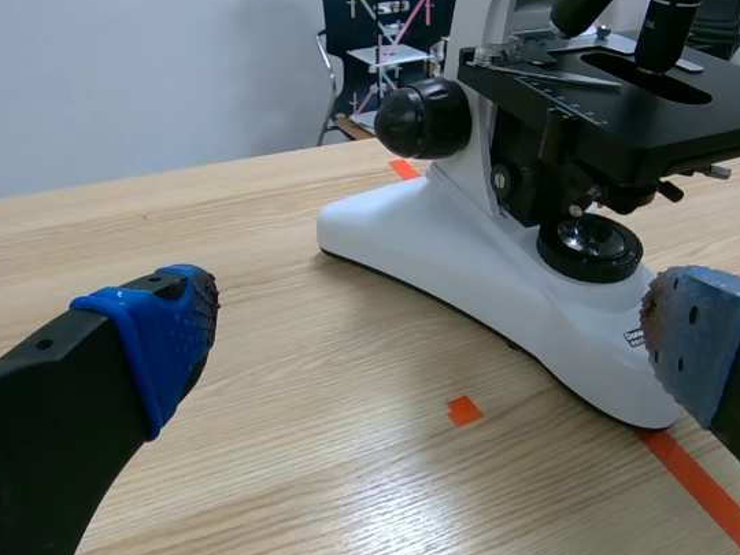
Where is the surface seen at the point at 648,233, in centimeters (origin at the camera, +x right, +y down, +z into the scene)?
(26.4, -4.2, 50.1)

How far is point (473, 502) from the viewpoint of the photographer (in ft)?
0.953

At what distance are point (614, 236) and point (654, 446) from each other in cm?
13.2

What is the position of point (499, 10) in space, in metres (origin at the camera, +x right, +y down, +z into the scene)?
(0.077, -0.159, 0.322)

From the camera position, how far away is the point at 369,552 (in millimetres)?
269

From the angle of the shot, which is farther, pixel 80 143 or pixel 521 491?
pixel 80 143

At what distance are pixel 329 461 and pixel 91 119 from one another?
1.406 m

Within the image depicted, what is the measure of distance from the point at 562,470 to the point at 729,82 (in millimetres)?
230

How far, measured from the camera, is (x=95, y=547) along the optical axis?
0.270 m

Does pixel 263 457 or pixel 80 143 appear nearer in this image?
pixel 263 457

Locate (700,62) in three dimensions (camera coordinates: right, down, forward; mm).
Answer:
(190, -124, 304)

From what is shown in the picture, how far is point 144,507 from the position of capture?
0.287 metres

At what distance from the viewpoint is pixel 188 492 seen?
0.966 ft

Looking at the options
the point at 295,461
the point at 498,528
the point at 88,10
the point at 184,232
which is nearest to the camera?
the point at 498,528

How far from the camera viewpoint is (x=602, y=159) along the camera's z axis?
0.230 metres

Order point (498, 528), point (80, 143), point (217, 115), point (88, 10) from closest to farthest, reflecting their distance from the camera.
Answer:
point (498, 528), point (88, 10), point (80, 143), point (217, 115)

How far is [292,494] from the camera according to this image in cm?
29.4

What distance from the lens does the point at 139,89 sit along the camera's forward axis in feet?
4.693

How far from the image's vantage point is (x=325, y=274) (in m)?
0.446

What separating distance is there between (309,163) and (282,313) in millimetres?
241

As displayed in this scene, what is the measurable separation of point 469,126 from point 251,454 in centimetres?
25.4

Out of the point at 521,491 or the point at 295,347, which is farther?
the point at 295,347

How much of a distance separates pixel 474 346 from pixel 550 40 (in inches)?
7.98
